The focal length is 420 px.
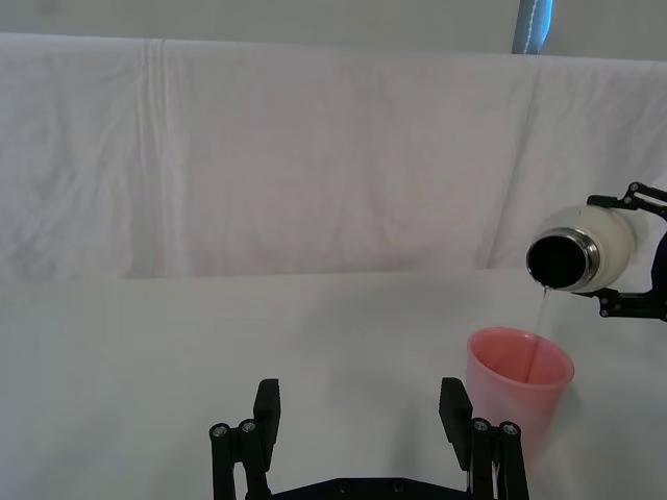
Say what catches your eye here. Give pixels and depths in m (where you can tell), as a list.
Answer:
- thermos [581,248]: 0.251 m
- cup lid [519,378]

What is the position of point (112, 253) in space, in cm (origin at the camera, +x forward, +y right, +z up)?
(58.8, -32.2, -0.5)

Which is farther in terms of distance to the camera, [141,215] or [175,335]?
[141,215]

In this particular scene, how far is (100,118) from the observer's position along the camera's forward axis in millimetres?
510

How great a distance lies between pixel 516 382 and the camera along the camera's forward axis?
0.865 ft

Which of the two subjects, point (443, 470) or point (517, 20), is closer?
point (443, 470)

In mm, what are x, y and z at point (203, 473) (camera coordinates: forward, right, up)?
(290, -94, -158)

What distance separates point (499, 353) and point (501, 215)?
37.6 cm

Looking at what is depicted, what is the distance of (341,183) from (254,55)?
0.649ft

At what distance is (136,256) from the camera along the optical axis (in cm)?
59.5

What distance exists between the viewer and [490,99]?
558 millimetres

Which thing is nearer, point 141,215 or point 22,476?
point 22,476

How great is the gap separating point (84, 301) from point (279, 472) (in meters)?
0.355

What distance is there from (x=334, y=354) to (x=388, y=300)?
0.134m

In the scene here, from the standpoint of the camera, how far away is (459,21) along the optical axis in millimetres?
609

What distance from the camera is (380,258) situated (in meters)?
0.648

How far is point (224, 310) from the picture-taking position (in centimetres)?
49.3

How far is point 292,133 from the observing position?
1.793 feet
